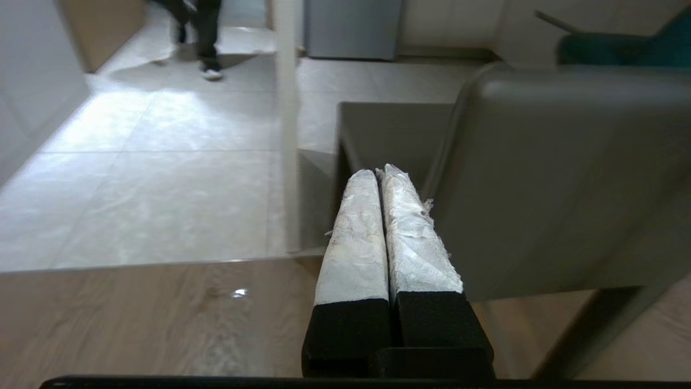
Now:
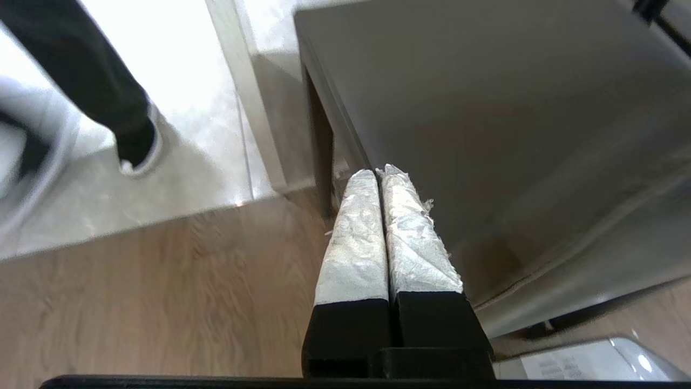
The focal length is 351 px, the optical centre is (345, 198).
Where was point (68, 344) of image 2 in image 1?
[69, 355]
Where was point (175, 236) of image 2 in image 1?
[193, 277]
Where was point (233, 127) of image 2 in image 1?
[262, 200]
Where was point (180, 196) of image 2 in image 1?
[206, 245]
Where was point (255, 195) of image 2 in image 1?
[270, 254]
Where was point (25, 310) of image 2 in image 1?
[43, 317]
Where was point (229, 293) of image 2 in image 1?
[229, 334]
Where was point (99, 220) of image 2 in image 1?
[132, 253]
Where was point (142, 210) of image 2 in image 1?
[170, 251]
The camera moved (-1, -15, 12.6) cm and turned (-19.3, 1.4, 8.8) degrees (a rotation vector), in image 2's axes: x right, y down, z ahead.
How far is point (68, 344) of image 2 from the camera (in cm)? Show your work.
Same point in image 1: (69, 355)
Lens distortion: small
Without the rotation = (69, 355) rotated by (19.3, -1.4, -8.8) degrees = (101, 266)
Disparity in y = 266 - 344 = -78 px
Pixels from centre = 266 - 198 = 68 px
Depth = (focal length × move down - pixels from centre × move ahead) / disparity = (351 × (-15) - 68 × 12.6) / (-78) = (-5265 - 856.8) / (-78) = -6121.8 / (-78) = 78.5 cm
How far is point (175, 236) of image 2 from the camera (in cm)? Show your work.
Same point in image 1: (193, 277)
Lens distortion: small
Without the rotation = (193, 277) rotated by (19.3, -1.4, -8.8) degrees = (192, 181)
Disparity in y = 181 - 236 = -55 px
Pixels from centre = 181 - 198 = -17 px
Depth = (focal length × move down - pixels from centre × move ahead) / disparity = (351 × (-15) - (-17) × 12.6) / (-55) = (-5265 - (-214.2)) / (-55) = -5050.8 / (-55) = 91.8 cm
